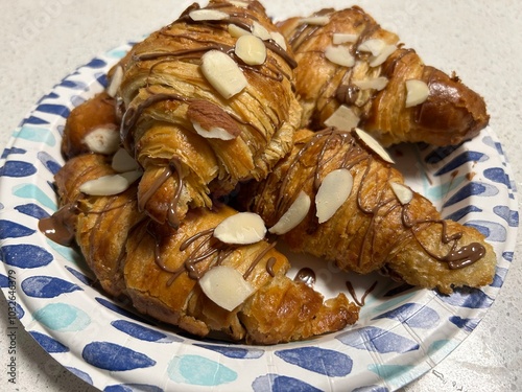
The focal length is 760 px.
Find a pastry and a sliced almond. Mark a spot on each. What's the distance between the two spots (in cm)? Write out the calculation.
Pastry: pixel (186, 267), depth ≈ 24.5 cm
Sliced almond: pixel (110, 184), depth ≈ 27.3 cm
Difference in the image plane ≈ 4.1 cm
Depth difference = 27.3 - 24.5 = 2.8 cm
Distance = √(difference in the image plane² + depth difference²) = √(4.1² + 2.8²) = 5.0 cm
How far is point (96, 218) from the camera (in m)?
0.27
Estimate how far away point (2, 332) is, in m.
0.27
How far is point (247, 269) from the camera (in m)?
0.25
